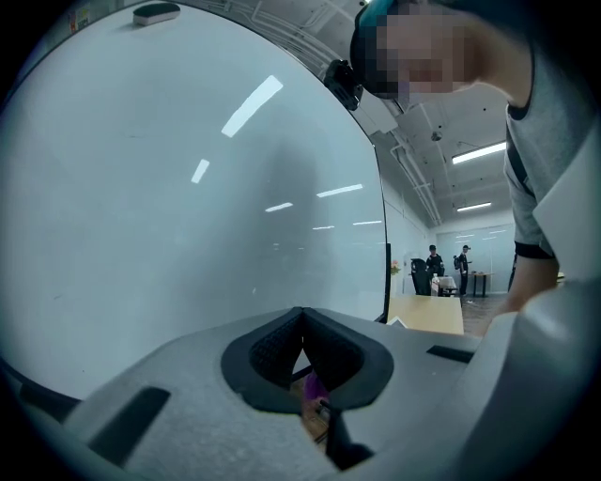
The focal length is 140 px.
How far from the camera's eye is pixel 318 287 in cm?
26.0

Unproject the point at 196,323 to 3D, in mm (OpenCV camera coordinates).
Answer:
(-112, 95, 123)

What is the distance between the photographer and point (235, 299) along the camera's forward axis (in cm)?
15.7

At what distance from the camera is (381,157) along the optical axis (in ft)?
7.548

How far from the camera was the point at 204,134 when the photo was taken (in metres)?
0.139

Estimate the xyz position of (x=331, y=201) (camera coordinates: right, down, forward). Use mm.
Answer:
(78, -83, 314)

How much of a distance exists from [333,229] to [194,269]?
0.265 metres

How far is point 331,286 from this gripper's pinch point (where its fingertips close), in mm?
192

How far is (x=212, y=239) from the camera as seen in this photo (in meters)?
0.147

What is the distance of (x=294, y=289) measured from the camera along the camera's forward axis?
221mm

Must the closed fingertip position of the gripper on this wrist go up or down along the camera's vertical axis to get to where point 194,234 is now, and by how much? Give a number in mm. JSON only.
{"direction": "up", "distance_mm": 57}

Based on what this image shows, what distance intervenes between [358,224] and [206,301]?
1.310 feet

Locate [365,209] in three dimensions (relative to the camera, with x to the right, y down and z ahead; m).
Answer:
(0.229, -0.094, 0.447)

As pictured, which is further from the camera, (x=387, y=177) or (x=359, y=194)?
(x=387, y=177)

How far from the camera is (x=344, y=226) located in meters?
0.341

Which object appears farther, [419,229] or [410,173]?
[419,229]

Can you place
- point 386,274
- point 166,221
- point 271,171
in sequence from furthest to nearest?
point 386,274 → point 271,171 → point 166,221

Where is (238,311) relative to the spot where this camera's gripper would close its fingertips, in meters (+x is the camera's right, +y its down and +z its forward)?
(-0.081, 0.038, 0.048)

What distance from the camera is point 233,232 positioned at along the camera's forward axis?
0.164 m

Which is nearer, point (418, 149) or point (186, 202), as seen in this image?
point (186, 202)

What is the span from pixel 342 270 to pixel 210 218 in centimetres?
28.3

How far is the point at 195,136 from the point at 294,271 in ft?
0.777

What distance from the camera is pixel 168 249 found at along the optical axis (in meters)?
0.114

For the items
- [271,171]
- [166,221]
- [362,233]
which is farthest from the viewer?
[362,233]

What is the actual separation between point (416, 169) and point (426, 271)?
6.085ft

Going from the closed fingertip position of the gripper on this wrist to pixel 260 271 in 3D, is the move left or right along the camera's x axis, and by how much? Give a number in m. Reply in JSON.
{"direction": "left", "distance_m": 0.058}

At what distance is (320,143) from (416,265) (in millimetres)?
1959
